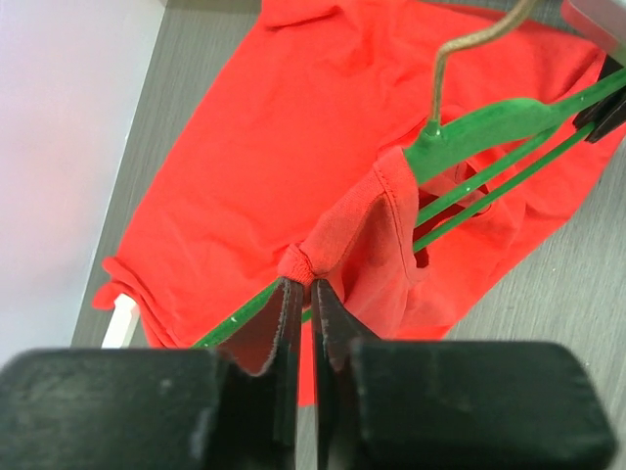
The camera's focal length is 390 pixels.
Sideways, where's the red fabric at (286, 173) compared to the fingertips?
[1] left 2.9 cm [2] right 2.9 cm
1

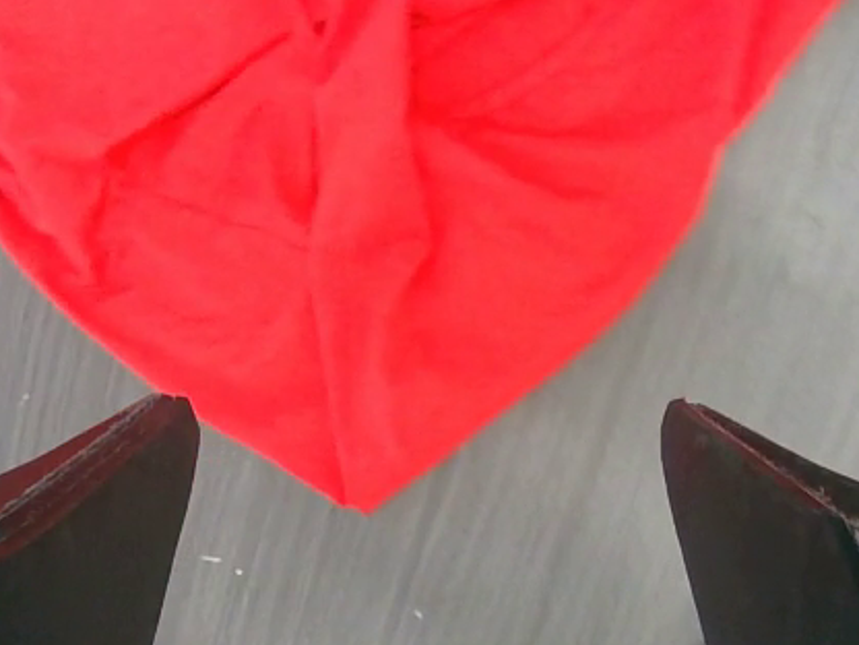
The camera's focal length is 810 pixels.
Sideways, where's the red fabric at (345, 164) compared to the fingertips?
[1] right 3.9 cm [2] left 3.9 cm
2

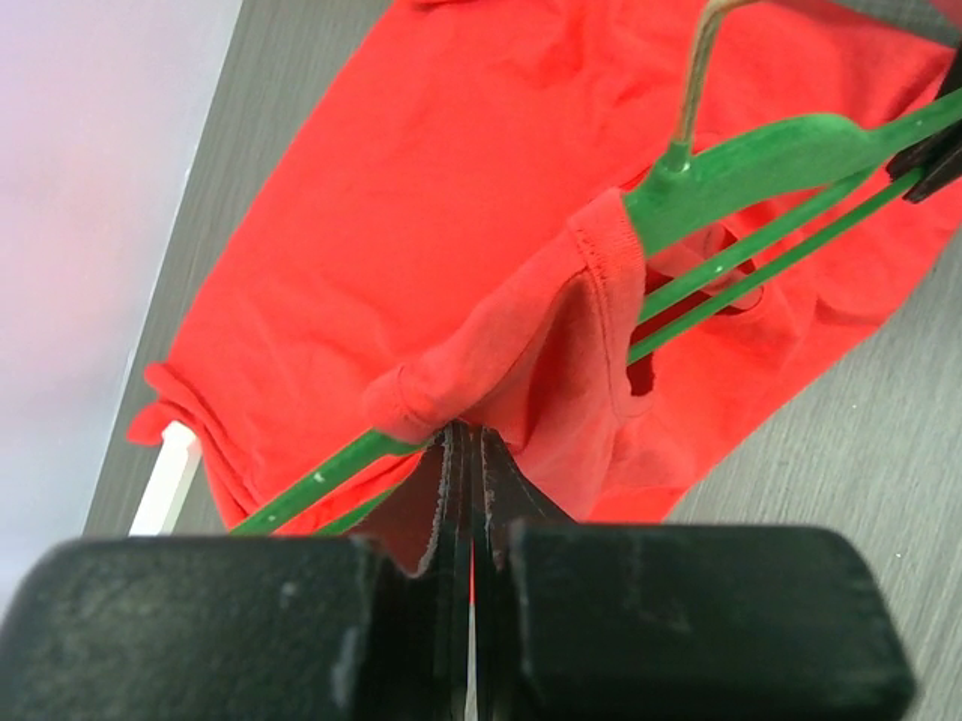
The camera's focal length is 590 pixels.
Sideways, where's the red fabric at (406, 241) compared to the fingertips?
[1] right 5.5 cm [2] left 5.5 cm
2

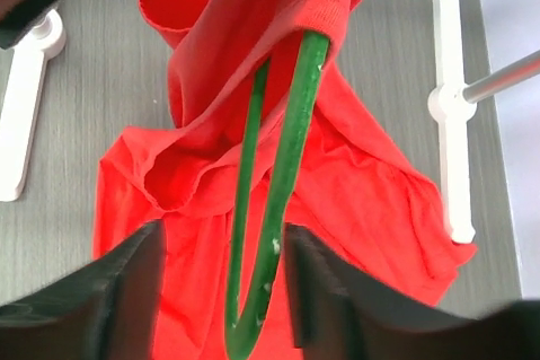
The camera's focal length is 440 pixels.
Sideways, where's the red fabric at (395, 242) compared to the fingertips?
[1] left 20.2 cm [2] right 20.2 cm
2

